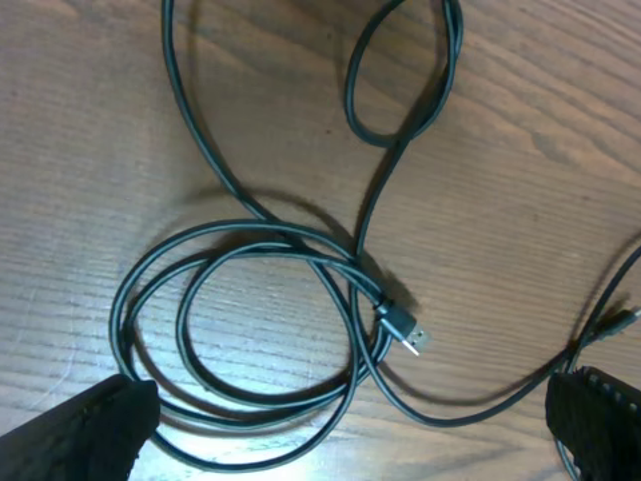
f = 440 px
> Tell me the distance between the camera and the spot at (470, 42). Use millimeters. Roughly is fine. Leave out the unit.
234
> The spot at (131, 24) — depth? Use millimeters. Roughly is fine. Leave out the unit.
200
> What's the depth to the spot at (60, 309)? Use millimeters. Roughly is fine. Leave out the unit.
206
> If I'm looking through this camera, how far away is the spot at (448, 251)? Use millimeters. Roughly is fine. Leave out the unit.
244
> Distance of the spot at (456, 344) from camera < 600 mm?
Yep.
> what's the real distance the spot at (131, 24) to the spot at (287, 441)
Use millimeters. Roughly is fine. Leave out the unit.
219
> Is distance camera to the spot at (287, 441) smaller than 160 mm?
Nope.
